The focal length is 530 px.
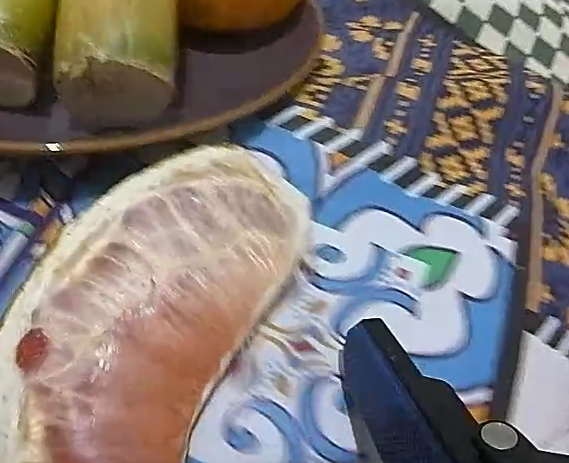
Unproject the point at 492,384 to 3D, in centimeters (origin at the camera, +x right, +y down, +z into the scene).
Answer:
(5.7, 4.1, 13.1)

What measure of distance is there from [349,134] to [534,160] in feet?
0.26

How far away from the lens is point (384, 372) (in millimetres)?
95

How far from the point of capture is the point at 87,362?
0.10m

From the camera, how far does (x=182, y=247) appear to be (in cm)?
12.2

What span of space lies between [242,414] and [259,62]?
122 millimetres

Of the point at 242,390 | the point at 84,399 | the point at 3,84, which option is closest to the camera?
the point at 84,399

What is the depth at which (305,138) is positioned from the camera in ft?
0.54

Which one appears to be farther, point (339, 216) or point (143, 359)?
point (339, 216)

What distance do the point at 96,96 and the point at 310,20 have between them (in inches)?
4.05

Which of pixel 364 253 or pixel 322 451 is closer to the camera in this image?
pixel 322 451

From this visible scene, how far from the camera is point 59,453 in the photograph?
89 mm

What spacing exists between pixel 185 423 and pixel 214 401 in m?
0.01

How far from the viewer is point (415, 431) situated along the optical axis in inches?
3.23

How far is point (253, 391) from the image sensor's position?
4.79 inches

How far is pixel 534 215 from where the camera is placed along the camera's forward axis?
0.17 m

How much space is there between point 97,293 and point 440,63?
16.8cm

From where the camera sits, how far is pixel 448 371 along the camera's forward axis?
131mm

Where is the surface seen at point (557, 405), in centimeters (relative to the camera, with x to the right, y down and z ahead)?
(8.2, 5.1, 13.6)

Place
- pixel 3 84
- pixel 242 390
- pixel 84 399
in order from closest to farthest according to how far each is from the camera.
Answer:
1. pixel 84 399
2. pixel 242 390
3. pixel 3 84

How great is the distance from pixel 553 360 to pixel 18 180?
17.0 cm

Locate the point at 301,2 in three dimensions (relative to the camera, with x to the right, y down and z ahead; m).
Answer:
(0.010, -0.095, 0.210)

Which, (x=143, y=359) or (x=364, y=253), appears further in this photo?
(x=364, y=253)
